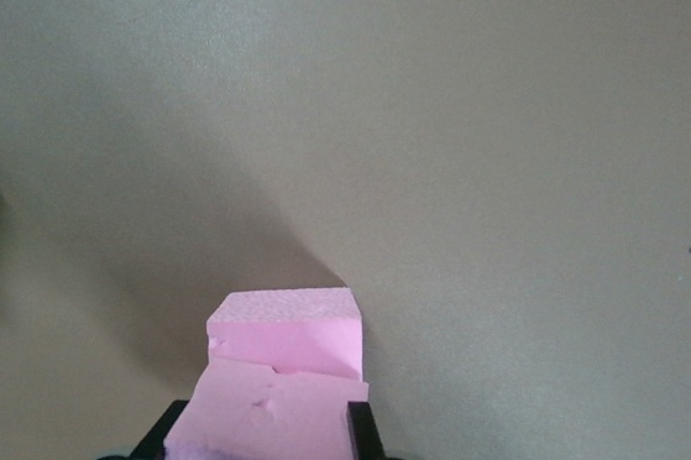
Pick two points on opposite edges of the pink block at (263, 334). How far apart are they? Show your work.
True size ~ 6.0 cm
Opposite edges: (208, 334), (361, 334)
Size in the image = 361 - 208 = 153 px
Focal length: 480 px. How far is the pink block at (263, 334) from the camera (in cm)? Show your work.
Depth = focal length * true size / size in the image = 480 * 6.0 / 153 = 18.8 cm
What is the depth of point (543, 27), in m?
0.226
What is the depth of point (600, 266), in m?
0.241
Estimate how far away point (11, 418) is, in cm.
25.3
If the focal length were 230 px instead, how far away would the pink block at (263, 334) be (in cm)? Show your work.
Depth = focal length * true size / size in the image = 230 * 6.0 / 153 = 9.0 cm
